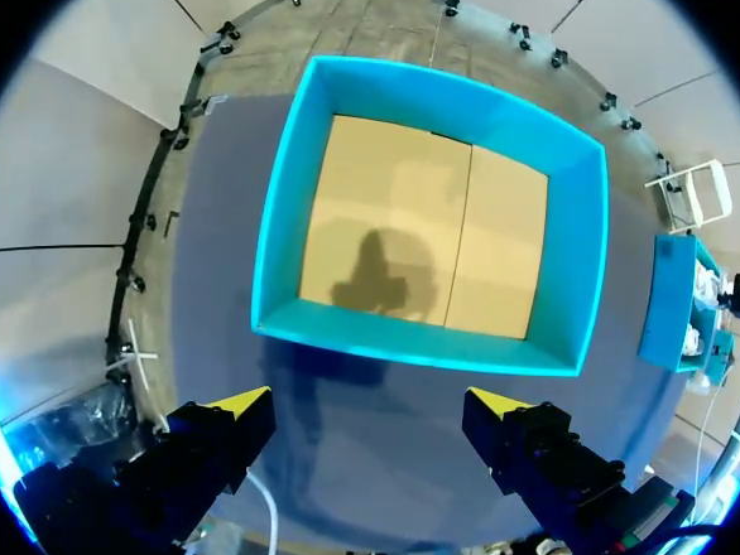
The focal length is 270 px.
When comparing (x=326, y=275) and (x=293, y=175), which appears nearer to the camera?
(x=293, y=175)

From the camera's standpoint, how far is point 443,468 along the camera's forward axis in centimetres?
39.1

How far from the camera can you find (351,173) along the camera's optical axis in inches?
13.91

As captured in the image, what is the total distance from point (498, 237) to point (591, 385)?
397 millimetres

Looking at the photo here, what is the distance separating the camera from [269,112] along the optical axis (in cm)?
35.3

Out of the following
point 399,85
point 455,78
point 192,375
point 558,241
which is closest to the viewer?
point 455,78

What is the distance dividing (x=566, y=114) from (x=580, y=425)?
1.701m

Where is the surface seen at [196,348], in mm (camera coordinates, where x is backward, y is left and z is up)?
(-377, 299, -119)

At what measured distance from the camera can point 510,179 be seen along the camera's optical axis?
35.2 centimetres

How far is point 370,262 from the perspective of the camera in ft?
1.191

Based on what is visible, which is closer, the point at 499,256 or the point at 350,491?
the point at 499,256

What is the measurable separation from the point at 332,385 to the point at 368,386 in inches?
2.12

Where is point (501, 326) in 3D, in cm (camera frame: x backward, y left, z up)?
(-36.6, -20.1, -7.2)

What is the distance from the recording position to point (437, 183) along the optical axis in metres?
0.355

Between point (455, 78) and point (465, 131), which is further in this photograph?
point (465, 131)

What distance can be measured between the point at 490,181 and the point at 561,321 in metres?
0.225

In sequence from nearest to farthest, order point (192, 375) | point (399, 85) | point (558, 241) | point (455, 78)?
1. point (455, 78)
2. point (399, 85)
3. point (558, 241)
4. point (192, 375)

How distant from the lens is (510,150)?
0.329 m

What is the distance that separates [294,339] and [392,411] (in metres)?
0.239

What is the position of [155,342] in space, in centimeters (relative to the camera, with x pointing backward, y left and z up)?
(-116.6, 126.4, -36.3)

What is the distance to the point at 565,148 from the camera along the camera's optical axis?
257 millimetres

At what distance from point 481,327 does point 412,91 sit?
13.13 inches

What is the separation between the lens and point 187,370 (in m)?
0.381
